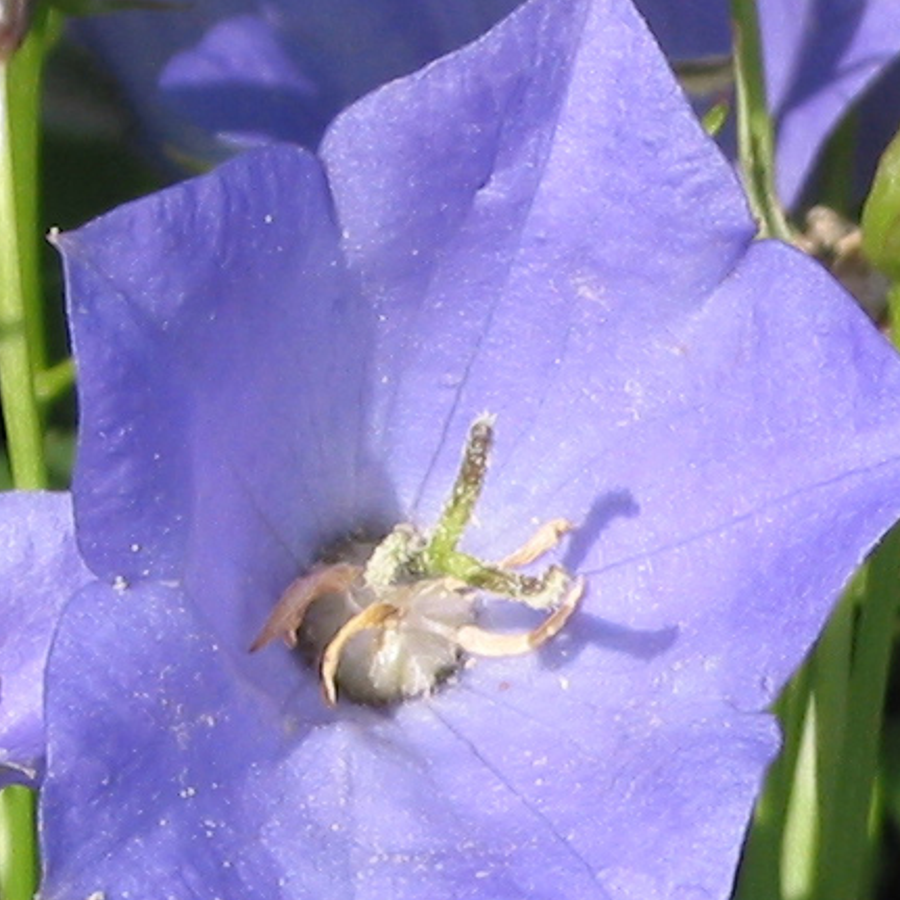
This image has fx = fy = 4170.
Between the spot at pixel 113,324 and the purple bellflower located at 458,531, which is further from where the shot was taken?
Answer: The purple bellflower located at 458,531.
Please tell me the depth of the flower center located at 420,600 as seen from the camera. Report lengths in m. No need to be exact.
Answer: 0.17 m.
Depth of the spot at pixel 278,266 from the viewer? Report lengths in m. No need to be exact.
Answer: 0.16 m.
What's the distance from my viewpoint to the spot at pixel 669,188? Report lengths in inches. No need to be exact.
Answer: 6 in.
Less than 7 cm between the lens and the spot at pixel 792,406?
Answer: No.
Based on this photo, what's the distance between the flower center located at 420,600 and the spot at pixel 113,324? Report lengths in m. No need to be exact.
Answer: 0.03 m.
